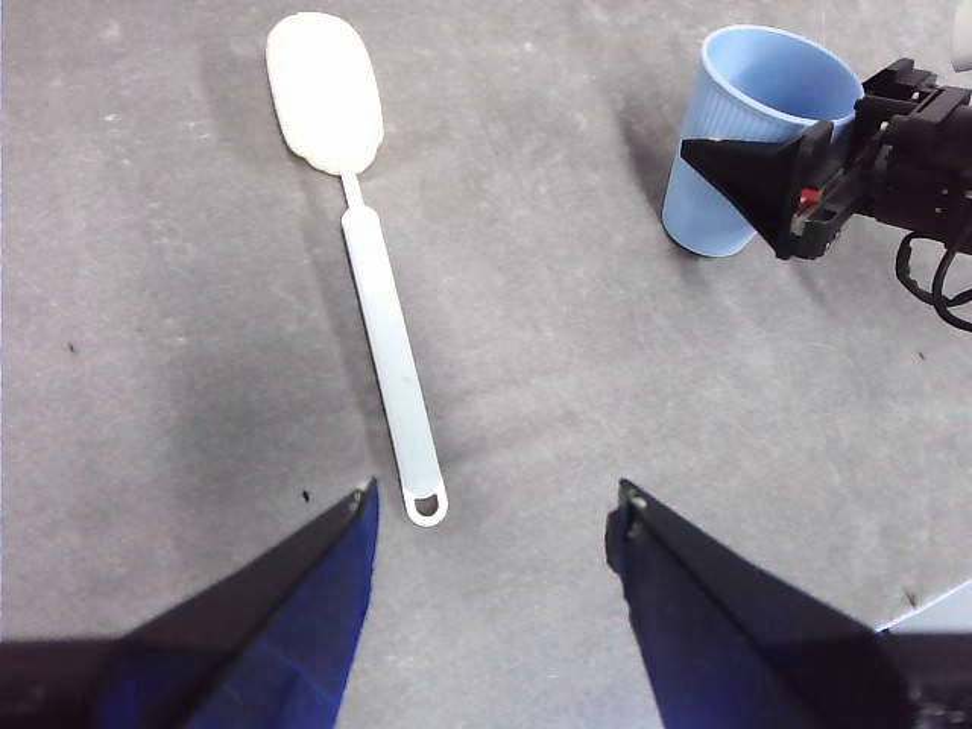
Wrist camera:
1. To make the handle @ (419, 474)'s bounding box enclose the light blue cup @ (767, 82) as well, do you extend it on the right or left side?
right
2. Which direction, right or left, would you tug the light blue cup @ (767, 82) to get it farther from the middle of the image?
right
